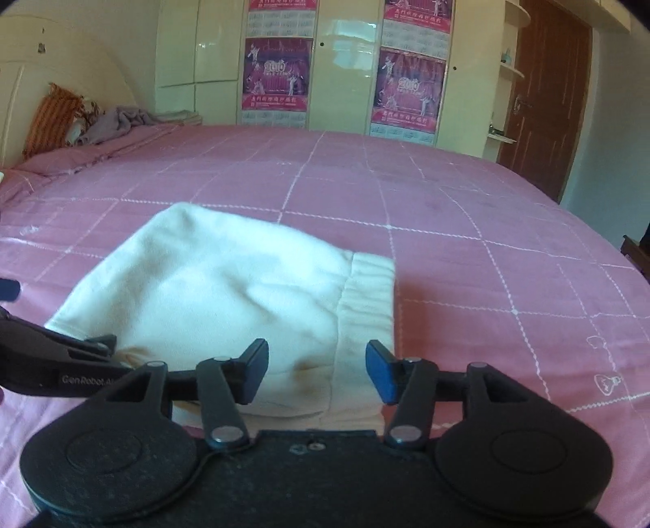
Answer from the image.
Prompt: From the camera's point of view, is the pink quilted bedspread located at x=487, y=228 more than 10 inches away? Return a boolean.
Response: true

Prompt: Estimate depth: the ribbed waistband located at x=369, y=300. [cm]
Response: Approximately 20.3 centimeters.

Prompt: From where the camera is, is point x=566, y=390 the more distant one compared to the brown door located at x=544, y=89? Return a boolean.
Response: false

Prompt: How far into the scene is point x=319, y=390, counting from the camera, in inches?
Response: 6.2 inches, roughly.

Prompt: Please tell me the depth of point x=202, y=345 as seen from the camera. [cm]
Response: 19.0 centimeters or so.

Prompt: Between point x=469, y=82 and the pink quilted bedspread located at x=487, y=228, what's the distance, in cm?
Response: Somewhere around 149.5 centimeters.

